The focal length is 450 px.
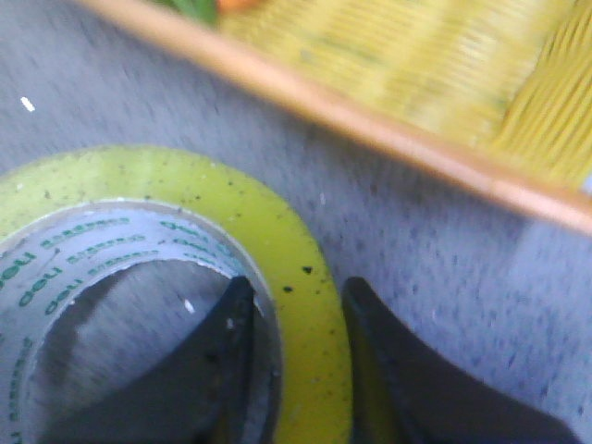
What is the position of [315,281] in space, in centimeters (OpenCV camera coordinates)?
(0.4, 1.7, 9.9)

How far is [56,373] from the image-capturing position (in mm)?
163

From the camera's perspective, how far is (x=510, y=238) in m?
0.185

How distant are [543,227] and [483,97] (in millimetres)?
60

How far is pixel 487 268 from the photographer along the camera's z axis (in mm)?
180

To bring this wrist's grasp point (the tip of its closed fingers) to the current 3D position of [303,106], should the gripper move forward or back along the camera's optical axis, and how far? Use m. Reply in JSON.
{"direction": "forward", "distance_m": 0.019}

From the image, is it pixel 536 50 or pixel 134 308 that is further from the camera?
pixel 536 50

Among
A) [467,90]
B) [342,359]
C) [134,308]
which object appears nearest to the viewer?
[342,359]

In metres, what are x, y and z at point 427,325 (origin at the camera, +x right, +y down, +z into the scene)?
(0.049, 0.045, 0.171)

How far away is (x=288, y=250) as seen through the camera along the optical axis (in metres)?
0.102

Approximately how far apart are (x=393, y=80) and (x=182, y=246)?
129mm

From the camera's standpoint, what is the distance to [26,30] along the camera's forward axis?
0.796ft

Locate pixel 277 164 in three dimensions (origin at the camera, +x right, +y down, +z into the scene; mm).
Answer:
(-9, -18, 203)

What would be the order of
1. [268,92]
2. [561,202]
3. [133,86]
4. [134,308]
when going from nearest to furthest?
1. [561,202]
2. [268,92]
3. [134,308]
4. [133,86]

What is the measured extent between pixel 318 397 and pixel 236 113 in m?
0.156

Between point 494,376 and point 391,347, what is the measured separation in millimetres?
108

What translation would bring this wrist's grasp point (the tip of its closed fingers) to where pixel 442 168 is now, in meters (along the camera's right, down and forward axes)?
(0.040, -0.043, 0.009)

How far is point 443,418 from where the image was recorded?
2.24 inches

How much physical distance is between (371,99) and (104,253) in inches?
5.14

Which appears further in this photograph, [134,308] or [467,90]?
[467,90]

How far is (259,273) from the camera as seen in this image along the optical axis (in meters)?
0.100

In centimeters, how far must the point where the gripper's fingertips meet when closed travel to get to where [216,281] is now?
6.5

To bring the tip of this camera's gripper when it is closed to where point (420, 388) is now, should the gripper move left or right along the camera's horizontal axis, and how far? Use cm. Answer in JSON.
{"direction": "right", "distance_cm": 1.8}

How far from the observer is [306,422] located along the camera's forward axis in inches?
3.57

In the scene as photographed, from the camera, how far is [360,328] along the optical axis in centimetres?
8.6

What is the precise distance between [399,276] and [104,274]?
0.108 meters
